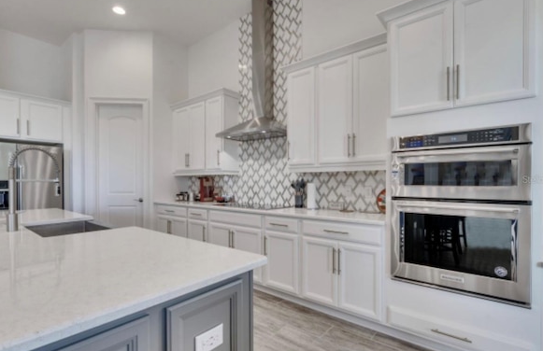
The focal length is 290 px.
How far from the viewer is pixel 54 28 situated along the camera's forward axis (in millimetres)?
4356

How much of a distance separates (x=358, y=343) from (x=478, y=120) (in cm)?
179

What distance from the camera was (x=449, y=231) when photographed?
1.94 metres

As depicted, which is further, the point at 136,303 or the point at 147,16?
the point at 147,16

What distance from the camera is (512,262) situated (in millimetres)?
1730

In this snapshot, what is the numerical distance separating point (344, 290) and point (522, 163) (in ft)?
5.07

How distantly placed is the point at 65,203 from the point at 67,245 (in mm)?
3799

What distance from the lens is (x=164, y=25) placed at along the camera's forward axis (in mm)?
4300

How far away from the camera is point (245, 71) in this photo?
413cm

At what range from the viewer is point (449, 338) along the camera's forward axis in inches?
75.6

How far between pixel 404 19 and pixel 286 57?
5.73ft

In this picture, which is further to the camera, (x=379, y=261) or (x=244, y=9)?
(x=244, y=9)

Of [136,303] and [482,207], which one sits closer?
[136,303]

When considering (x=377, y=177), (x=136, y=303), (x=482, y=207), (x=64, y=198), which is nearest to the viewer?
(x=136, y=303)

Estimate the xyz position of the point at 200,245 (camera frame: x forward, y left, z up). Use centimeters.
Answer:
(137, 34, -34)

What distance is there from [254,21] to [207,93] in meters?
1.13

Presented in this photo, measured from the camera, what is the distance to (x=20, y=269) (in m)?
1.00

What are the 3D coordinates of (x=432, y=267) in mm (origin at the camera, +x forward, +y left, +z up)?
(2006, -1121, -644)

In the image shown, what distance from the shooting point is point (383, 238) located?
2.25 meters

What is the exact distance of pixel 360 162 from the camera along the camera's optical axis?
267cm

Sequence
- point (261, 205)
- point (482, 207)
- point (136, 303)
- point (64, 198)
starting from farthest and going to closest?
1. point (64, 198)
2. point (261, 205)
3. point (482, 207)
4. point (136, 303)

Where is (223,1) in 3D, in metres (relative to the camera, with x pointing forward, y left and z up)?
(3.79, 0.63, 2.29)

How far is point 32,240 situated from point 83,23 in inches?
160
